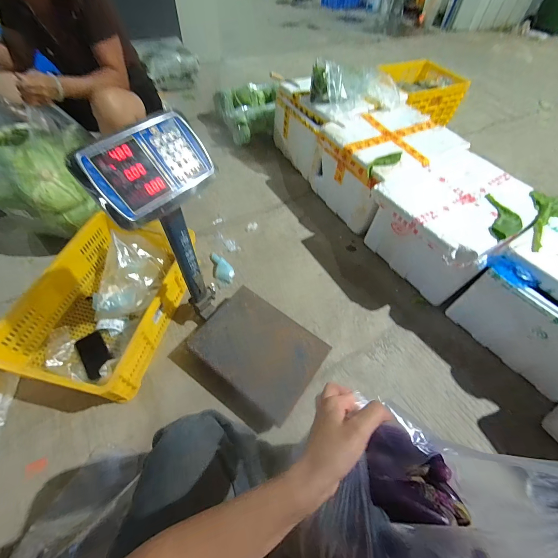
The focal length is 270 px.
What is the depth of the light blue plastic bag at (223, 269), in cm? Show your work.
Opposite edges: (211, 253), (230, 283)
Actual size ~ 15.0 cm
Size in the image = sqrt((230 - 211)**2 + (283 - 253)**2) = 36 px
Distance from the camera = focal length * actual size / size in the image = 270 * 15.0 / 36 = 112.5 cm
